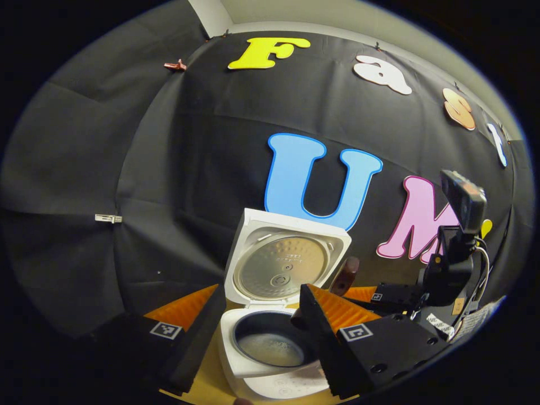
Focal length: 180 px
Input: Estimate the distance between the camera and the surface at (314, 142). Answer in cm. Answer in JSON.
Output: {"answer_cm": 47.4}
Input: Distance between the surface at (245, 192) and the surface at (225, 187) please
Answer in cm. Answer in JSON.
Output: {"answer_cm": 6.8}
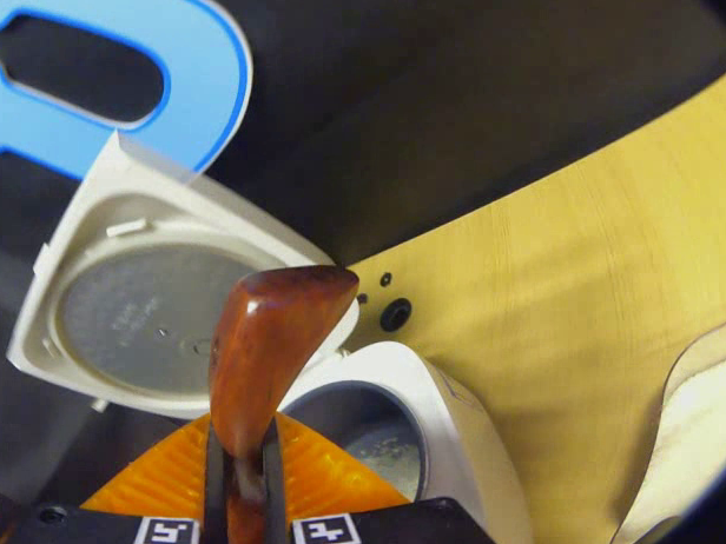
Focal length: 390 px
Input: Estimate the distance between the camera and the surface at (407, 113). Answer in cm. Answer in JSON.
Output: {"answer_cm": 33.1}
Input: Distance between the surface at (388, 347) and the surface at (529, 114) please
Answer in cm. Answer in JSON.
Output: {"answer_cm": 30.3}
